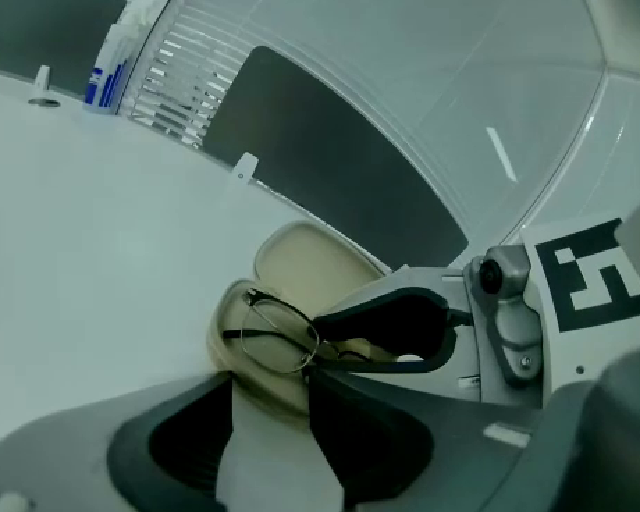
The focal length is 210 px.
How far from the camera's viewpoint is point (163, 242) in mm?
147

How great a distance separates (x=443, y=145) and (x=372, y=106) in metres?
0.23

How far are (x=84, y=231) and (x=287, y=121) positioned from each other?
395 mm

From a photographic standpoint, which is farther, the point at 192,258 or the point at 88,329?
the point at 192,258

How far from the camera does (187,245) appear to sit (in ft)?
0.55

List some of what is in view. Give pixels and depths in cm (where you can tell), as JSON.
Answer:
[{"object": "glasses", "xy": [276, 333]}, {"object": "spray bottle", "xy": [112, 66]}, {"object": "dark panel", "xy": [341, 155], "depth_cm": 44.3}]

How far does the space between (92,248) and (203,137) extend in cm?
36.1

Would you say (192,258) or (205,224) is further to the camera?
(205,224)

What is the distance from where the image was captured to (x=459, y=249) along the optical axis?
68.5 centimetres

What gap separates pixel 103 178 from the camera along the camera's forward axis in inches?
5.57

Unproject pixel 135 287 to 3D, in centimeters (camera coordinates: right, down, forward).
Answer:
(-11.8, 1.9, 10.2)

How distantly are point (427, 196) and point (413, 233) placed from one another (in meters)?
0.11

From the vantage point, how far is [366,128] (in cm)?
42.3

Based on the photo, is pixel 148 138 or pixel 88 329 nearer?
pixel 88 329

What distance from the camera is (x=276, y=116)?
37.0 centimetres

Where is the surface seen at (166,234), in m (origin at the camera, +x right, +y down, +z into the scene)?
(-0.137, -0.022, 0.157)

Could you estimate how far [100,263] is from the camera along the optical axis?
0.300ft

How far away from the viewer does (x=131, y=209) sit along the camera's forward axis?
5.68 inches
